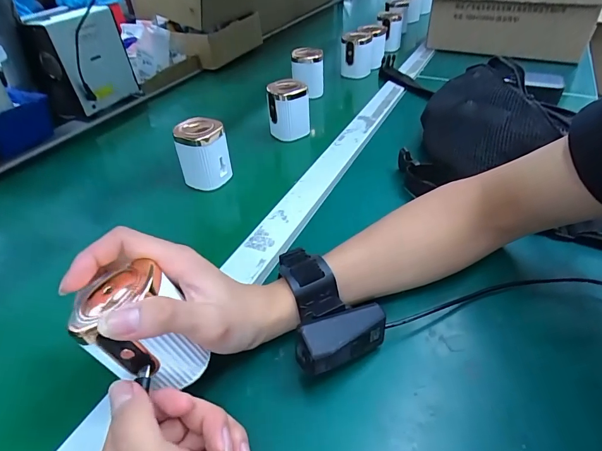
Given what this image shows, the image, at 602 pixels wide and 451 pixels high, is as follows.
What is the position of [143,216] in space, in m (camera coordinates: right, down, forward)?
(-0.282, -0.015, 0.685)

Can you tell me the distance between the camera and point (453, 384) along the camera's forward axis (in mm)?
291

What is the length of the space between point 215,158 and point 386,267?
0.847ft

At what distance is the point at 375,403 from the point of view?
0.29 metres

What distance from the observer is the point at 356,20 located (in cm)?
168.4

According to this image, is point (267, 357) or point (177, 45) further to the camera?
point (177, 45)

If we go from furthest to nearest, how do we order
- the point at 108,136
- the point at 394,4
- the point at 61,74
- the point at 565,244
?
1. the point at 394,4
2. the point at 108,136
3. the point at 61,74
4. the point at 565,244

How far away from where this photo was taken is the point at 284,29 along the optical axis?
114.0 cm

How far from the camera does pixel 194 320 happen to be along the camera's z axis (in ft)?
0.71

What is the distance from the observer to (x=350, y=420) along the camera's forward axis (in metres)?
0.28

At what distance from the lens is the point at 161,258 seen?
9.72 inches

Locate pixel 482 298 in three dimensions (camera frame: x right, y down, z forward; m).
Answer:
(0.155, 0.063, 0.329)

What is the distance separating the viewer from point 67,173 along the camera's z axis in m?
0.61

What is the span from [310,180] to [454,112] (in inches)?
8.05

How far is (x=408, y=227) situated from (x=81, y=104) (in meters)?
0.58

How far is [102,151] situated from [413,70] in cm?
61.2

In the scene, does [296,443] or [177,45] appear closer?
[296,443]

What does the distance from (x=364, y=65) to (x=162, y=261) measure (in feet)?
2.17

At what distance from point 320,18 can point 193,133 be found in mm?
1024

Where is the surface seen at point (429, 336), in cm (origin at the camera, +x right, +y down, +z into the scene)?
(10.6, 9.2, 31.4)

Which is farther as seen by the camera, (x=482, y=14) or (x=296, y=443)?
(x=482, y=14)

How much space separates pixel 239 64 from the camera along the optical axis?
0.89 metres

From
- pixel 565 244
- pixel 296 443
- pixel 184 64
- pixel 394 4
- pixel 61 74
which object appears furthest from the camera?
pixel 394 4
